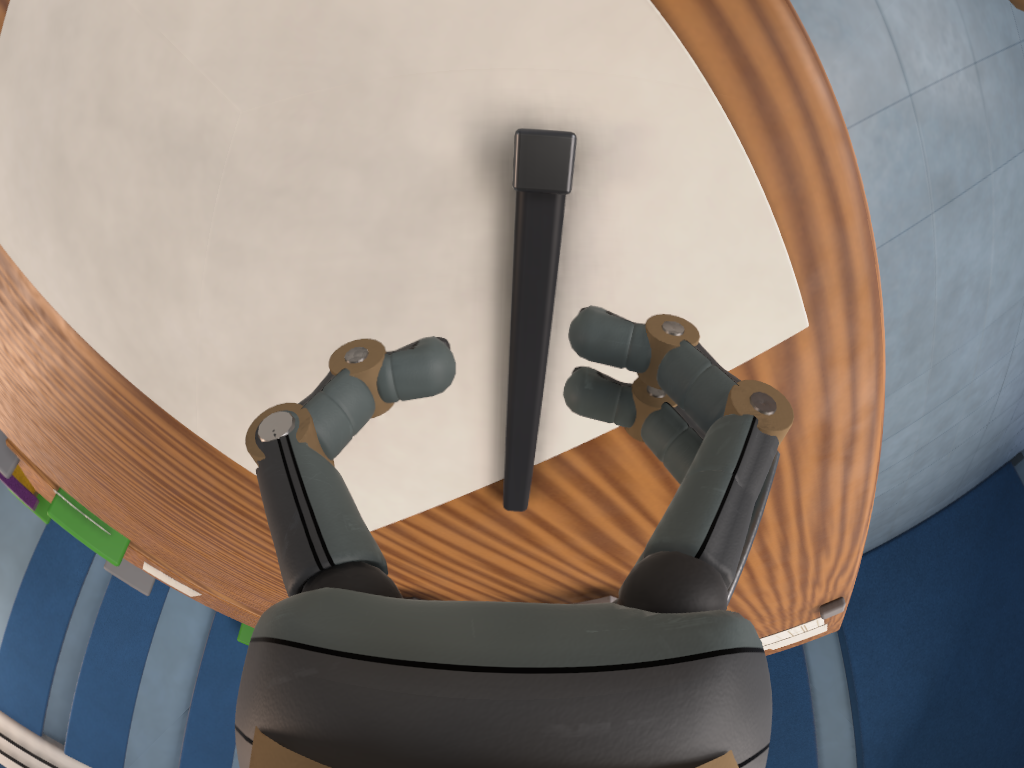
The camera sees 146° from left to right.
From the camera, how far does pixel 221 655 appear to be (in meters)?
2.158

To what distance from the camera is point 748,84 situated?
0.089 m

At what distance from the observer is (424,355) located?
9.8 cm

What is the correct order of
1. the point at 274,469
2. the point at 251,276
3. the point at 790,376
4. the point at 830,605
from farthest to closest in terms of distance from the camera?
1. the point at 830,605
2. the point at 790,376
3. the point at 251,276
4. the point at 274,469

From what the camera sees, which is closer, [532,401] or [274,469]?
[274,469]

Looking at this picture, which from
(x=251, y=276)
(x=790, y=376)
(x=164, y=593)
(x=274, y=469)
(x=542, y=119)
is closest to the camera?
(x=274, y=469)

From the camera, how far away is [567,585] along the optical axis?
376mm

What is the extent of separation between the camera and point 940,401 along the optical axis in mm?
1195

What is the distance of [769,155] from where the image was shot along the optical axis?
10.4 cm

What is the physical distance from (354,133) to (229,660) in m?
3.905

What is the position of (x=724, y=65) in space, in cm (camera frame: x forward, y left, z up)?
(8.6, -6.7, 10.1)

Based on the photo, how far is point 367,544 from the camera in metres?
0.062

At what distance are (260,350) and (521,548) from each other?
0.803 ft

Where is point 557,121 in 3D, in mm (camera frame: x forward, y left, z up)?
(104, -14, 80)

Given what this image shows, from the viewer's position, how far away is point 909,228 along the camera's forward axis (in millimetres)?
729

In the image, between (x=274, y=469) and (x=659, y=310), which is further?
(x=659, y=310)

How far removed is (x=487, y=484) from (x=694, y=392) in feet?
0.591

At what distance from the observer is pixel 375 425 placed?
0.207m

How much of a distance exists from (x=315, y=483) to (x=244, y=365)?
158 mm

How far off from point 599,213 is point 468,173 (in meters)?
0.045

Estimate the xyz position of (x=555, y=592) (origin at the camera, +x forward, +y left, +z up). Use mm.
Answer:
(394, -47, -226)

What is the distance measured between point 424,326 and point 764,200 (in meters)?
0.141
